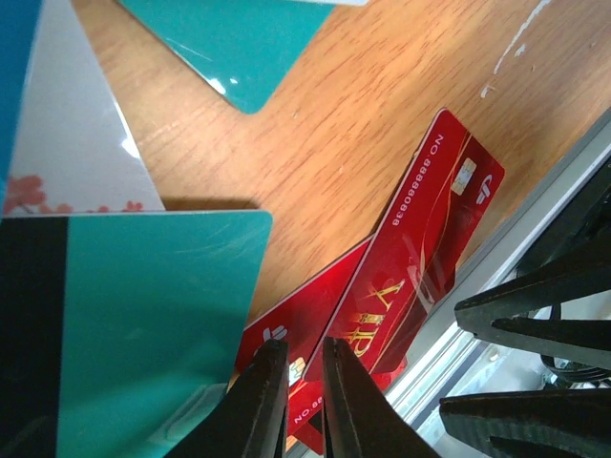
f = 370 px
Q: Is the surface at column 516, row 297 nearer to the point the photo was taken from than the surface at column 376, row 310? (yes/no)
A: No
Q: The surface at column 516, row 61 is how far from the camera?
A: ~10.7cm
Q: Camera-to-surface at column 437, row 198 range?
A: ~11.1cm
